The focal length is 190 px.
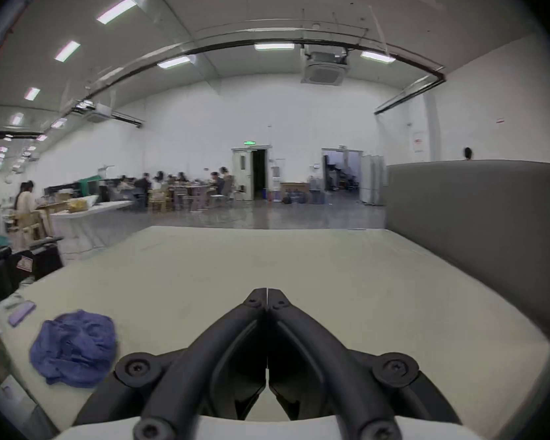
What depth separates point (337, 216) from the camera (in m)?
4.684

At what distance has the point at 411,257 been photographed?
79.7 cm

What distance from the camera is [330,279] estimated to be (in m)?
0.683

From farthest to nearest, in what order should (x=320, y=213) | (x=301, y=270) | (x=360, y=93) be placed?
(x=360, y=93) > (x=320, y=213) > (x=301, y=270)

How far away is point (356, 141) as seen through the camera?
6839 millimetres

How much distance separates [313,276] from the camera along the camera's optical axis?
712 mm

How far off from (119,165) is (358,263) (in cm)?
1076.3

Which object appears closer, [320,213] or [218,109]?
[320,213]

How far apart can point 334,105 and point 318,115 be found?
34.67 inches

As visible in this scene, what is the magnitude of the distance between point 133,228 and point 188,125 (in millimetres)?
5504

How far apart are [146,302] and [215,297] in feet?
0.781

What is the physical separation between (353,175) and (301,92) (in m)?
4.238

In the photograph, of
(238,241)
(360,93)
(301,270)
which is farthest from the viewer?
(360,93)

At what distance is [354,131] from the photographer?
6.752 m

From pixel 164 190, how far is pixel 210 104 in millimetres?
4374

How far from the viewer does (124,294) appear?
49.1 cm

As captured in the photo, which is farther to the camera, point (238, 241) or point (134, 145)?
point (134, 145)

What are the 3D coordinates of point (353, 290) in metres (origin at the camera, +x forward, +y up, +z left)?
(0.599, -0.249, -0.279)

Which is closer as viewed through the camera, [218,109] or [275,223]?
[275,223]

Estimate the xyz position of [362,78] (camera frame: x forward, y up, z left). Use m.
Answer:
(5.995, 6.011, -3.835)

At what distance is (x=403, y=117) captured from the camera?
6416 millimetres

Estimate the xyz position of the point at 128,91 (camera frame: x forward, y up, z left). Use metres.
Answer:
(5.269, 5.714, 6.503)

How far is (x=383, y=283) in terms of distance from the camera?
61.7cm
